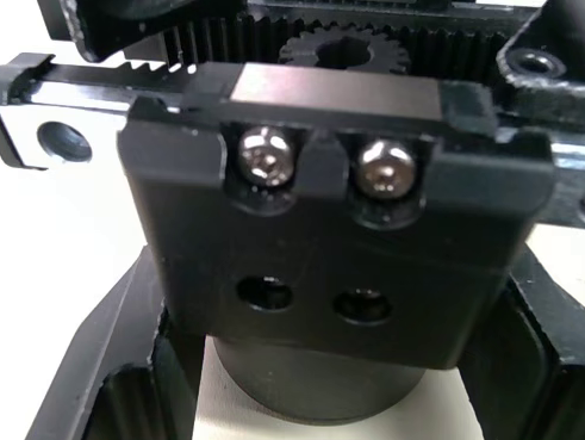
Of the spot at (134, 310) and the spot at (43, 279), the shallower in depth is the spot at (134, 310).
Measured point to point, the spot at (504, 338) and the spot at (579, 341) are 1.0 cm apart.
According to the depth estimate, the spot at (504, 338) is 6.8 cm from the camera.
